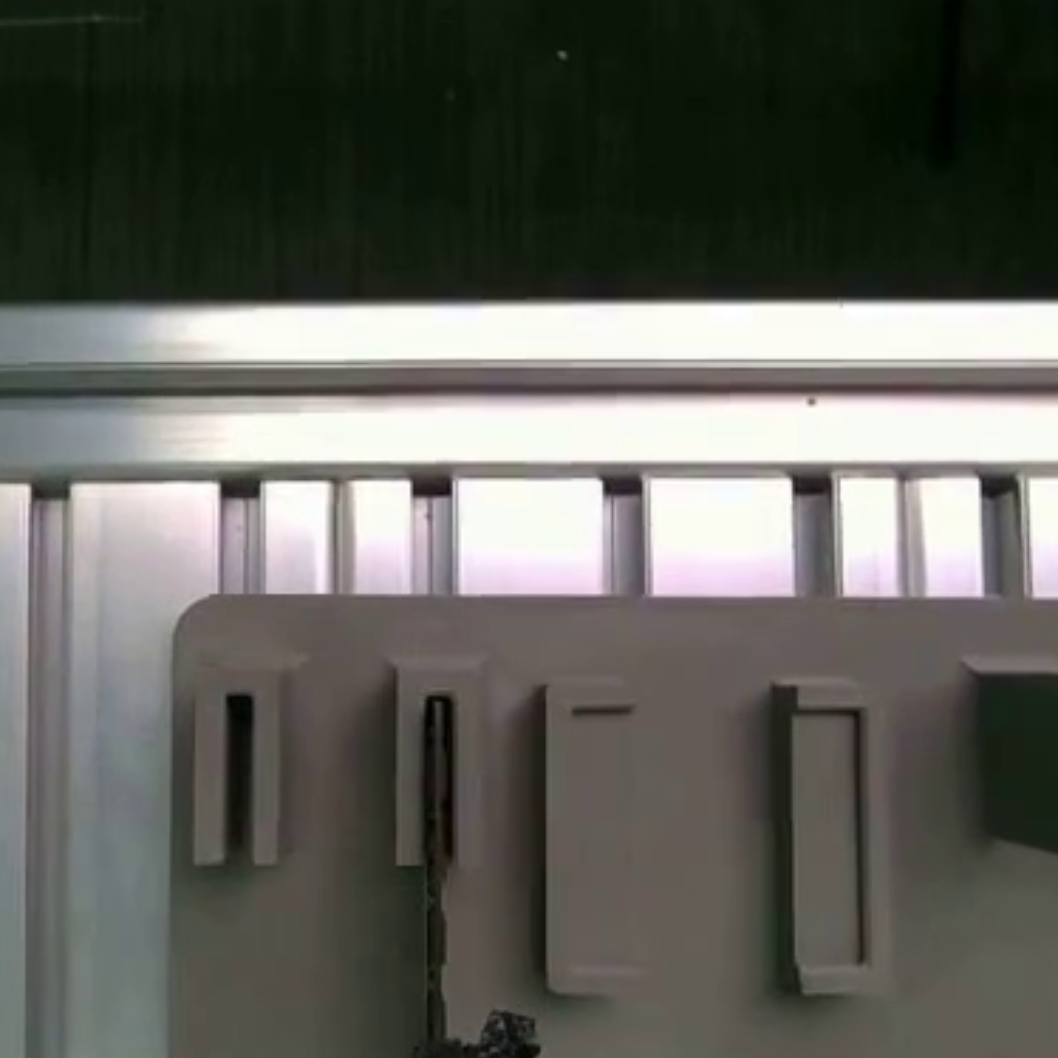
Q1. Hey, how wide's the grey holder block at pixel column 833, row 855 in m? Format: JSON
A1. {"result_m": 0.019}

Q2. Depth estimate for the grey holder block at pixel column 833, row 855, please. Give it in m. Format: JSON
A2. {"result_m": 0.212}

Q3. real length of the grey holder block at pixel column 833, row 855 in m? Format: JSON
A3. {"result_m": 0.059}

